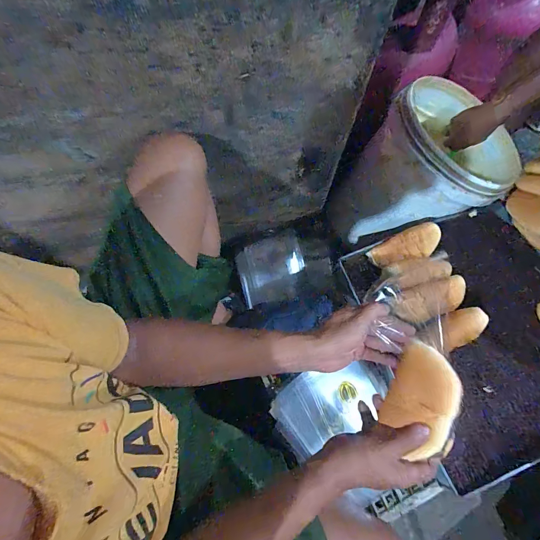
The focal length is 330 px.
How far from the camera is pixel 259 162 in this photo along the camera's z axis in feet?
2.186

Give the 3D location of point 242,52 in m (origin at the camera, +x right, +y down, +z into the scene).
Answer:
(-0.035, -0.279, 0.419)

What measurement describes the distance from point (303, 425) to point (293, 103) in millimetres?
557

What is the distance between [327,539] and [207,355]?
39.7cm

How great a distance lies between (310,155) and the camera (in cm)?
66.6

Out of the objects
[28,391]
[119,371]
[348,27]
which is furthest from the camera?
[348,27]

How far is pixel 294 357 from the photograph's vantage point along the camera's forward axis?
40.4 centimetres

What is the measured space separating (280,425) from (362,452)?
0.769ft

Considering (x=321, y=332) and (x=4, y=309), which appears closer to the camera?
(x=4, y=309)

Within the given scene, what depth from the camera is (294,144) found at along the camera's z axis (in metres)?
0.633

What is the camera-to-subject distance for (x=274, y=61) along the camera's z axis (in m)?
0.454

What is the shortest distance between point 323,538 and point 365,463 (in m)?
0.270

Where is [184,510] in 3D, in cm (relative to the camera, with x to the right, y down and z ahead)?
(-10.9, 30.7, 41.9)

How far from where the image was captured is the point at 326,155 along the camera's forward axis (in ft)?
2.203

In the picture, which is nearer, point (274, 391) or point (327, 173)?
point (274, 391)

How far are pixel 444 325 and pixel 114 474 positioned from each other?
0.582 meters

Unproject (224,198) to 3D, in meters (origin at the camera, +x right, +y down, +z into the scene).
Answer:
(-0.103, -0.163, 0.745)

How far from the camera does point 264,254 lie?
0.854 m

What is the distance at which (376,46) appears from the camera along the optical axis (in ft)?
1.608

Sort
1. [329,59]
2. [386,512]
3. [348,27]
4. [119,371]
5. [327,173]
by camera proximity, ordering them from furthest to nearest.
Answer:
[327,173] > [386,512] > [329,59] > [348,27] > [119,371]

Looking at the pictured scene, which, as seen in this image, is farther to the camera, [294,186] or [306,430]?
[294,186]

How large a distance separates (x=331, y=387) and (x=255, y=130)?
489 mm

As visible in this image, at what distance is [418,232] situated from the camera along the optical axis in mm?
684
